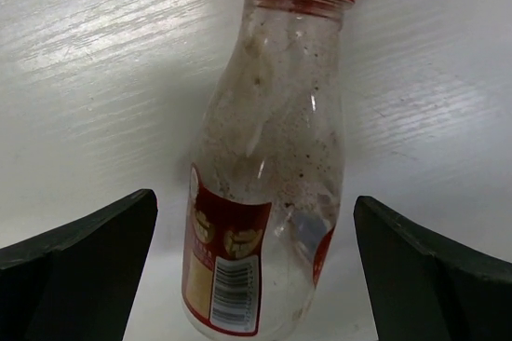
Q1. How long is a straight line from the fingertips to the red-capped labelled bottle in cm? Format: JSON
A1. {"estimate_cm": 3.4}

